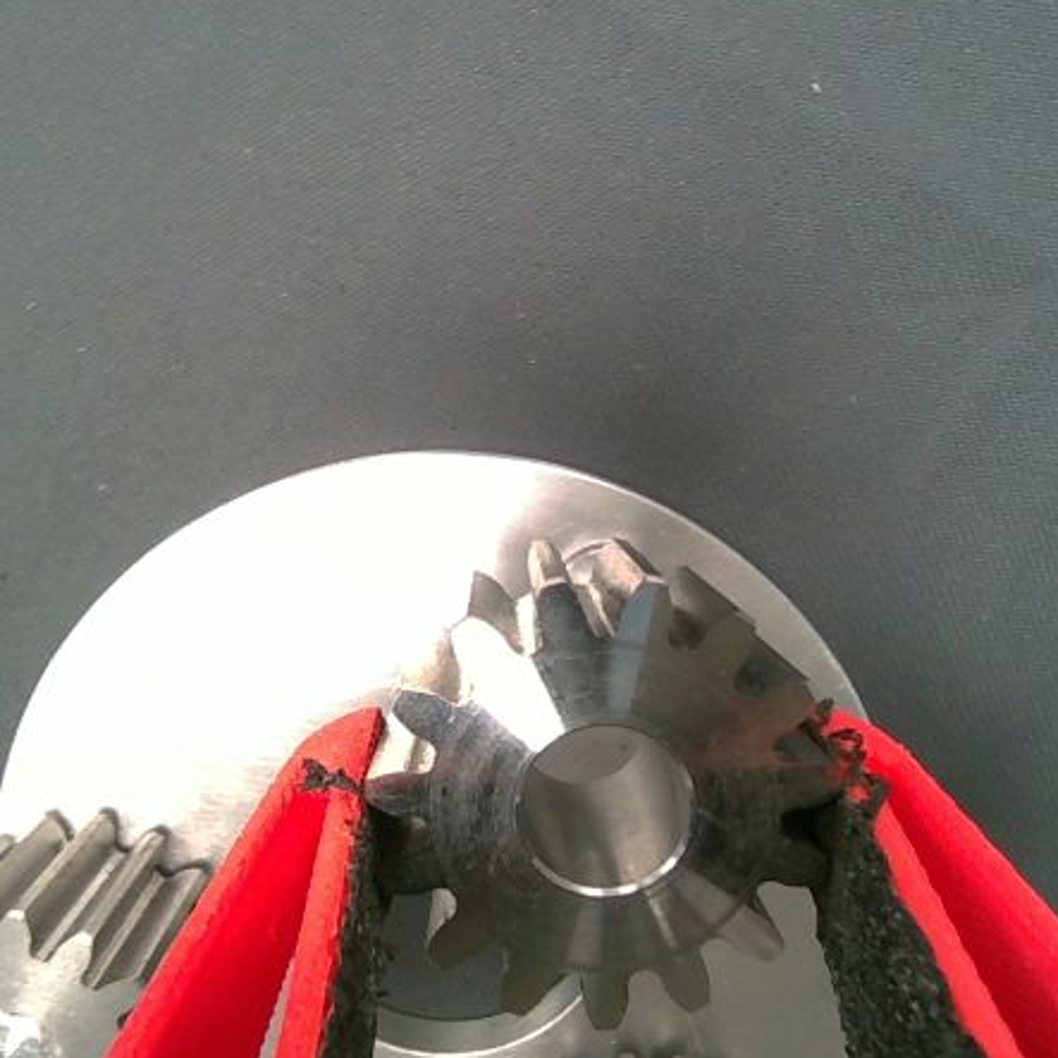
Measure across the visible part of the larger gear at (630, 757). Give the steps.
Actual span ≈ 3.6 cm
Endpoints: (501, 947), (733, 607)
Apparent span = sqrt((733 - 501)^2 + (947 - 607)^2) = 412 px
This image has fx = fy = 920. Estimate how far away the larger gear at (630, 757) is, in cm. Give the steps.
Distance from the camera = focal length * actual span / apparent span = 920 * 3.6 / 412 = 8.0 cm
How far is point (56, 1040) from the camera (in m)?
0.111
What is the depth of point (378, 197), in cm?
12.9
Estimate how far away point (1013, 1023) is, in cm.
6.5
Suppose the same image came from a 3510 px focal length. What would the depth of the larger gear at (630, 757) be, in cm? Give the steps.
Distance from the camera = focal length * actual span / apparent span = 3510 * 3.6 / 412 = 30.7 cm
